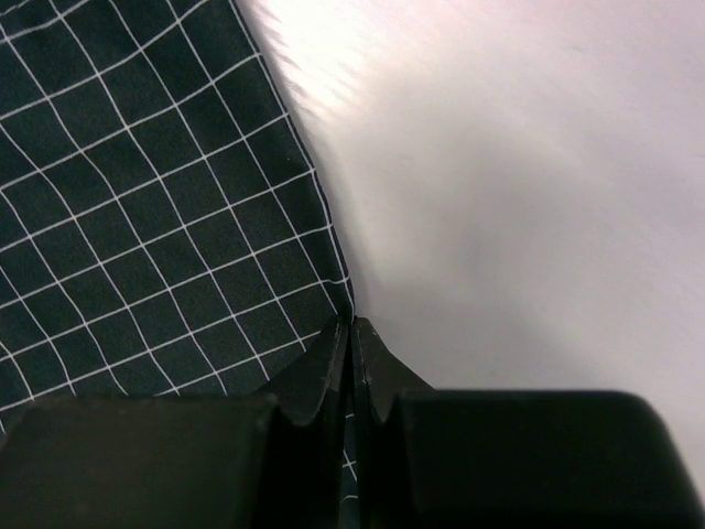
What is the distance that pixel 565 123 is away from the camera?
0.123m

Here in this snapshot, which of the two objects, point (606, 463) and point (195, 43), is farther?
point (195, 43)

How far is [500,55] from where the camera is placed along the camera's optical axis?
0.392 ft

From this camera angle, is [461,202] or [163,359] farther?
[163,359]

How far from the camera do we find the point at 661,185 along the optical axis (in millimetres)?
126

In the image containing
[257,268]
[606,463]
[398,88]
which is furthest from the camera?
[257,268]

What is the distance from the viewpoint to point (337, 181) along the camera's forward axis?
0.429ft

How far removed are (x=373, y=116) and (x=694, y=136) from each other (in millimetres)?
91

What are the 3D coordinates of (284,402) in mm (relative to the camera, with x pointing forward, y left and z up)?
(75, 11, -24)

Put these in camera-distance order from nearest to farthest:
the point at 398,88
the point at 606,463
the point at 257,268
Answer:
1. the point at 606,463
2. the point at 398,88
3. the point at 257,268

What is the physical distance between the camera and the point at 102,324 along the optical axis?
15.0 cm

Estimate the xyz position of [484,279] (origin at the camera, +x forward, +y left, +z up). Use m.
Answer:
(0.138, -0.043, -0.005)

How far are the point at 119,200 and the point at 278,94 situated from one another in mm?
62

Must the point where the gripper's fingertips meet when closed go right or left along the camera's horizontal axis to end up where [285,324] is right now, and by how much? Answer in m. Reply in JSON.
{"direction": "left", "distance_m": 0.021}

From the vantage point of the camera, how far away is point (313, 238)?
138 millimetres

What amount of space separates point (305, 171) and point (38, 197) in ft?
0.291

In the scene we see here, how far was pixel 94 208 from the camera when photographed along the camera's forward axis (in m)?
0.140

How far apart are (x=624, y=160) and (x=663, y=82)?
22mm

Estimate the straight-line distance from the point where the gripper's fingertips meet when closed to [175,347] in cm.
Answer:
6.1

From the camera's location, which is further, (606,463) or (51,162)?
(51,162)

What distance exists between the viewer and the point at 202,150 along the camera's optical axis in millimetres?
134

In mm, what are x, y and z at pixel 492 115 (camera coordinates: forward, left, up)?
(123, -41, 42)

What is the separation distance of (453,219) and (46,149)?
0.129 meters

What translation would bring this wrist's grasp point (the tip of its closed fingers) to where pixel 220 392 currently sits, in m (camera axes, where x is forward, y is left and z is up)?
(0.006, 0.046, -0.026)

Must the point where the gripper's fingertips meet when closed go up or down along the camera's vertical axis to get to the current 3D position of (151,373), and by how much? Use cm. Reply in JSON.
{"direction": "down", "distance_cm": 1.9}

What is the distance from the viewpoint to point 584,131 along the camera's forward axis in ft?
0.404
